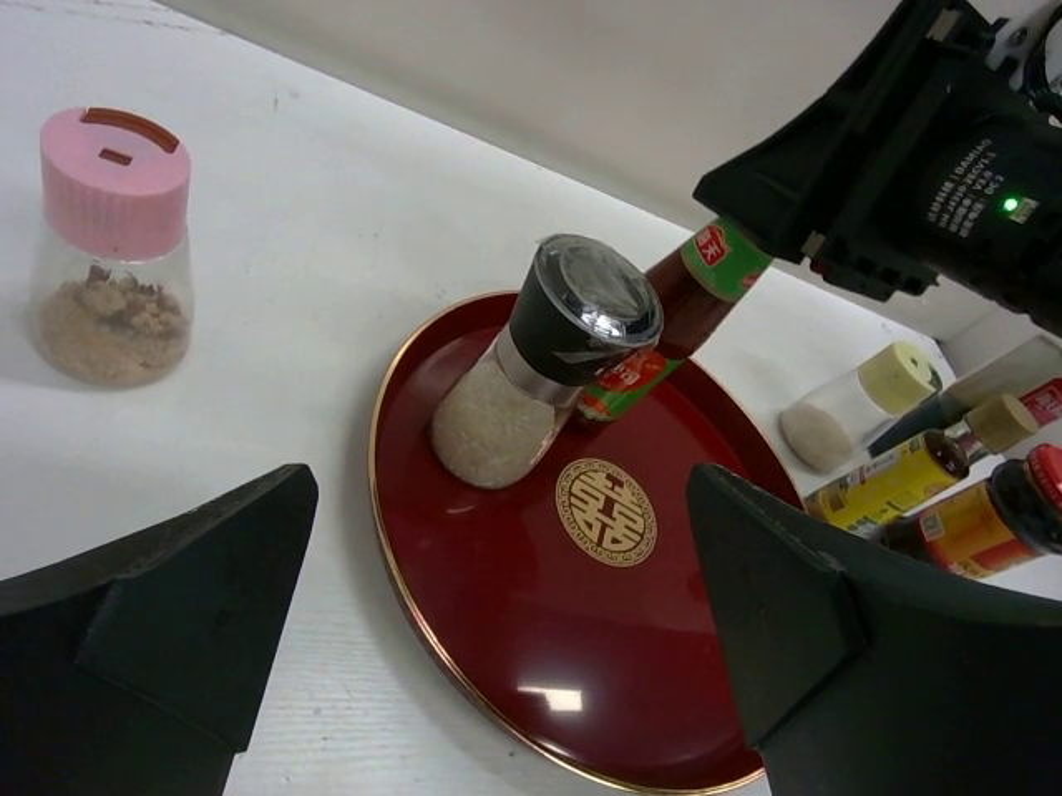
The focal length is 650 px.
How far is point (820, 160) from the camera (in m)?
0.245
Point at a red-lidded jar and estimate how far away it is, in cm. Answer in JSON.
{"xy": [1001, 523], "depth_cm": 41.3}
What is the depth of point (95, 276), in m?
0.243
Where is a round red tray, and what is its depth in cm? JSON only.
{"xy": [551, 589], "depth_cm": 33.3}
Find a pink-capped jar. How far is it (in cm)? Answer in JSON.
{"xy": [112, 274], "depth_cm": 24.4}
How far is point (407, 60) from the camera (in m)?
0.548
